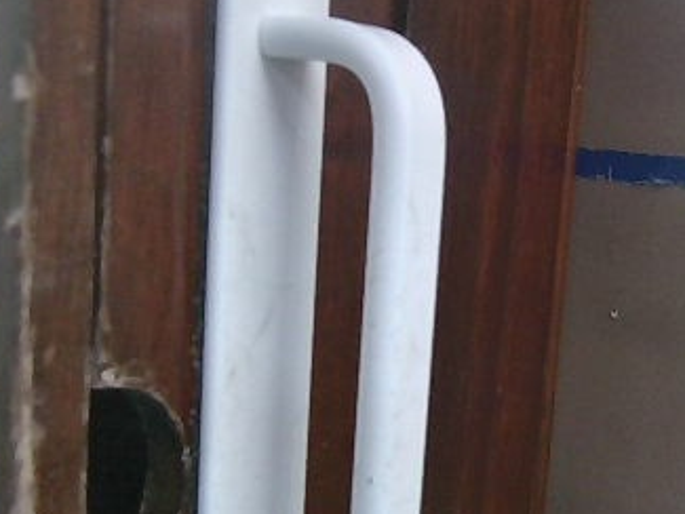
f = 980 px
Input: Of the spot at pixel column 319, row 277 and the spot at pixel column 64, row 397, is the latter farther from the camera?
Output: nope
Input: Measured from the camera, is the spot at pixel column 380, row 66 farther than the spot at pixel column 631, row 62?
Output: nope
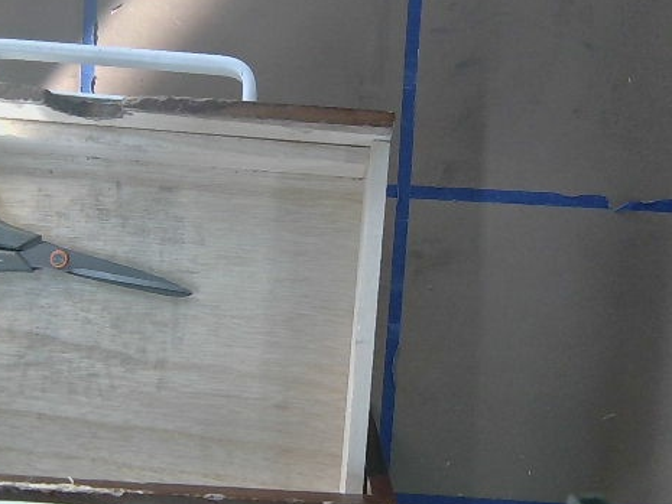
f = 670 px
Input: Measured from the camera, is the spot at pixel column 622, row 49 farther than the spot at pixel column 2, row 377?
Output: yep
